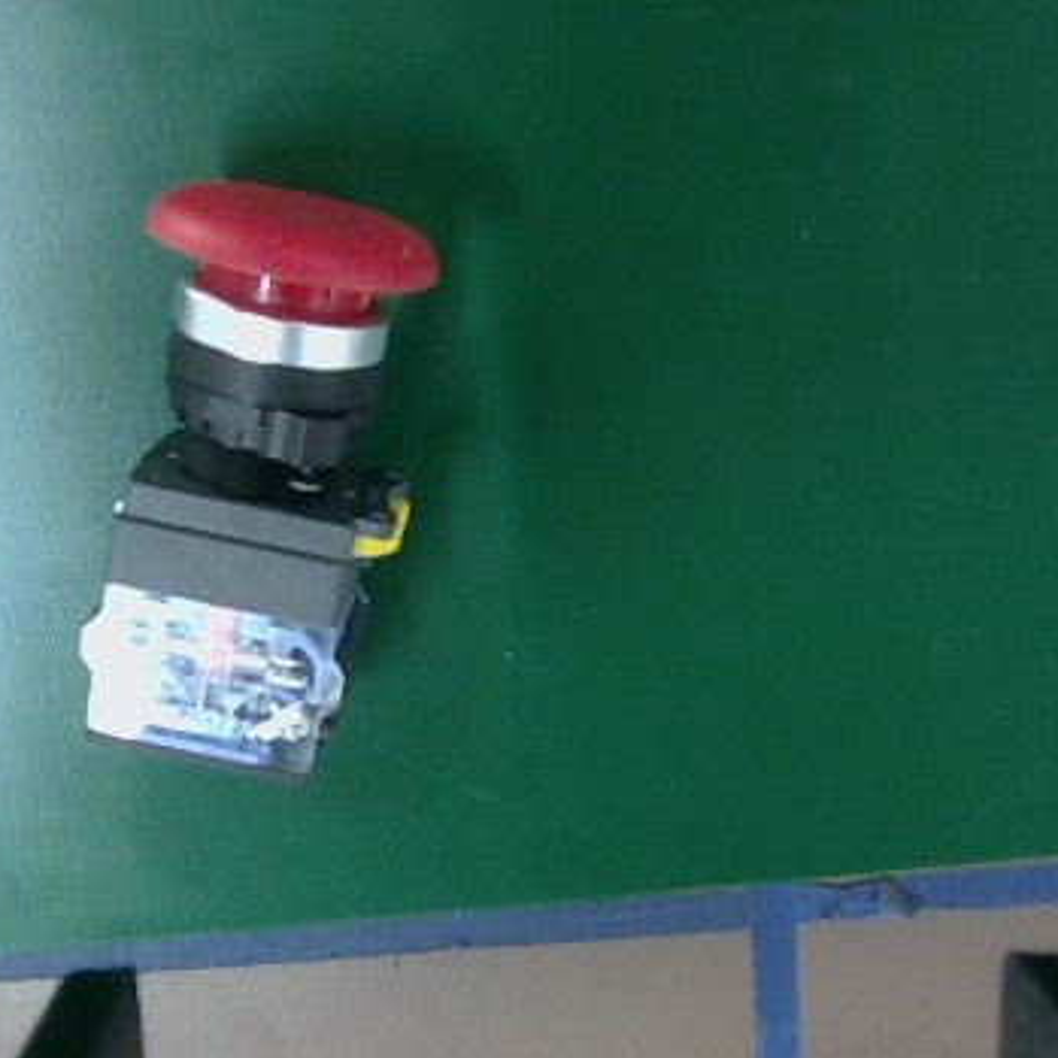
### How far back from the lens is the red button near (286, 253)? No need to be exact. Tell me briefly.
Looks like 7 inches.

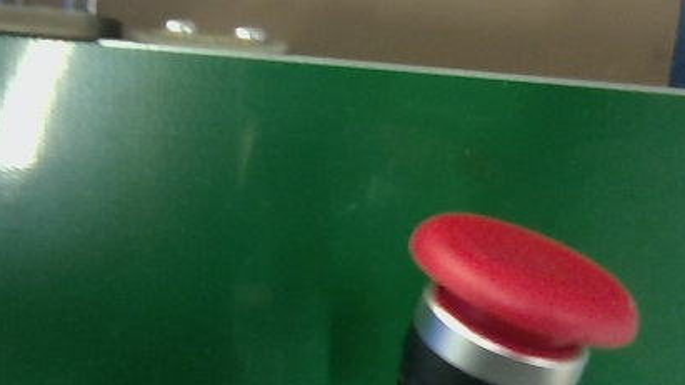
### How far back from the lens is the red button near (525, 292)? No need to be exact. Tell me briefly.
Looks like 5 inches.

